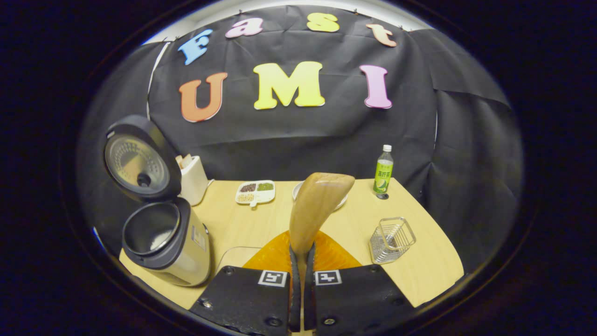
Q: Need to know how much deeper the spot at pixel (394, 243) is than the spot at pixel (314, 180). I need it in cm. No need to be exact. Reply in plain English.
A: The distance from the camera to the spot at pixel (394, 243) exceeds that to the spot at pixel (314, 180) by 20 cm.
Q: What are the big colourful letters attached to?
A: The black cloth backdrop
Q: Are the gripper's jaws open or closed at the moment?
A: Closed around an object
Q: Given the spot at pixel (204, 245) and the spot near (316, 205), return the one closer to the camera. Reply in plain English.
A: Of the spot at pixel (204, 245) and the spot near (316, 205), the camera is closer to the spot near (316, 205).
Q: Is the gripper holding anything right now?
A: Yes, it is holding a light wooden object by one end.
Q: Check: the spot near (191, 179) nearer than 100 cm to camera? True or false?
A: true
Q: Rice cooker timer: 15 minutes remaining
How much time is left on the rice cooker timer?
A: There are 15 minutes remaining on the timer.
